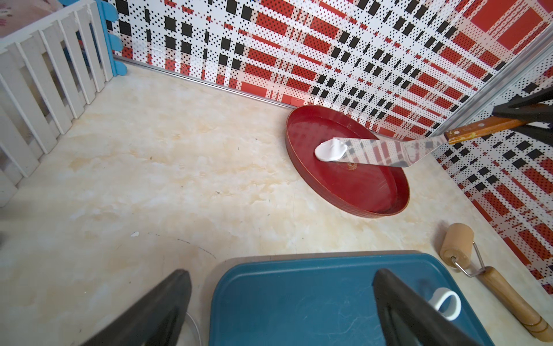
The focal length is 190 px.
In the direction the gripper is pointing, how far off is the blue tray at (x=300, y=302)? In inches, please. 2.7
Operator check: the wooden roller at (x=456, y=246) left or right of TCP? right
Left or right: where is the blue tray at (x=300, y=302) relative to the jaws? right
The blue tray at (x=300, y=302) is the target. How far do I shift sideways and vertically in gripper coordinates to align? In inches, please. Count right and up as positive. [0.9, -5.1]
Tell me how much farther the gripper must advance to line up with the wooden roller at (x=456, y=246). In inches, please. 7.3
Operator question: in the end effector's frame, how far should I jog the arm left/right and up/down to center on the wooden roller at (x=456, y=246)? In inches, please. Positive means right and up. [12.2, -7.0]
